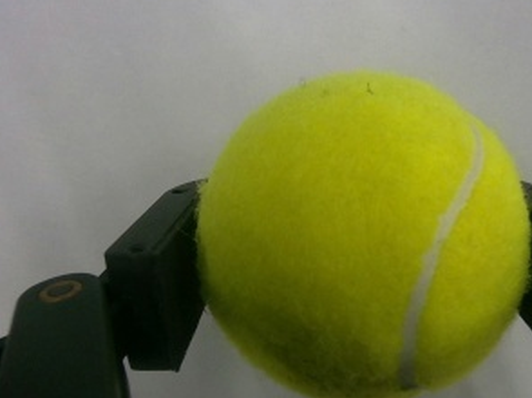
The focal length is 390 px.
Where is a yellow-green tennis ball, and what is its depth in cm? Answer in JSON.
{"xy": [362, 234], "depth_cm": 6.1}
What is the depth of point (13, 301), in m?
0.115
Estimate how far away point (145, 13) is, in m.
0.114
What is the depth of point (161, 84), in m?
0.114
